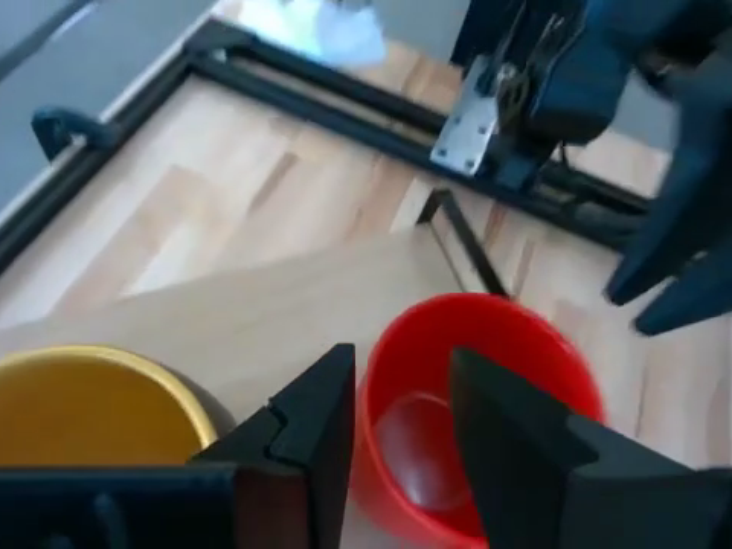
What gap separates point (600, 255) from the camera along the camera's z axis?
51.8cm

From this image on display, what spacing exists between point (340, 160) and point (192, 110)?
0.167 metres

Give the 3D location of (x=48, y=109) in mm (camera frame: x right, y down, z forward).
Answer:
(-292, -152, 446)

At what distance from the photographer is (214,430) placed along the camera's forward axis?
0.132 m

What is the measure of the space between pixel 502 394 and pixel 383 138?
0.474 meters

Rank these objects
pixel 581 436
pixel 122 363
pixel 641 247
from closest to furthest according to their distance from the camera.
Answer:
1. pixel 581 436
2. pixel 122 363
3. pixel 641 247

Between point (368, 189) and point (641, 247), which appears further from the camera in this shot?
point (368, 189)

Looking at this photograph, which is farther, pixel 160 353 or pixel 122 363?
pixel 160 353

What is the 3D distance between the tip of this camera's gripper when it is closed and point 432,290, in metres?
0.185

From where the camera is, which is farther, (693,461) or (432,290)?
(693,461)

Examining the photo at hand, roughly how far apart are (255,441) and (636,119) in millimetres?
697

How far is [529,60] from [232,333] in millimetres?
348

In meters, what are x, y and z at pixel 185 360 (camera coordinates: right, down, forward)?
(-0.092, 0.044, 0.248)

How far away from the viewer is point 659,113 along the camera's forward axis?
2.043ft

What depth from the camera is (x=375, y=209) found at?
49.7 centimetres

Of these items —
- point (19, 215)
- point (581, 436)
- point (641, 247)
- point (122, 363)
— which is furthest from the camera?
point (19, 215)

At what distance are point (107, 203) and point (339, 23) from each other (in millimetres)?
366

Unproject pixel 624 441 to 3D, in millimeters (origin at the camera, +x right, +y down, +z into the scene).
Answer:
(34, 22, 66)

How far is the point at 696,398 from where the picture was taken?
1.488ft

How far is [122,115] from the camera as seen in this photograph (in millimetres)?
482

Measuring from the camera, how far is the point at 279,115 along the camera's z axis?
0.539 m

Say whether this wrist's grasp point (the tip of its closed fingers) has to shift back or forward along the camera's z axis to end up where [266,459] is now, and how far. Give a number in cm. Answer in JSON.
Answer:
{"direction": "back", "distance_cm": 5.0}

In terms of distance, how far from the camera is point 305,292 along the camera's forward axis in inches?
10.96

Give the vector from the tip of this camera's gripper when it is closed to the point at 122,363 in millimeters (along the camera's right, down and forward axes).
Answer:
(-78, 5, 29)

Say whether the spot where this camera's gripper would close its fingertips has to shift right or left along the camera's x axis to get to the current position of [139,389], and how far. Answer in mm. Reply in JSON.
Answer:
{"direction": "left", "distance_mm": 76}

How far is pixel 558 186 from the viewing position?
533 millimetres
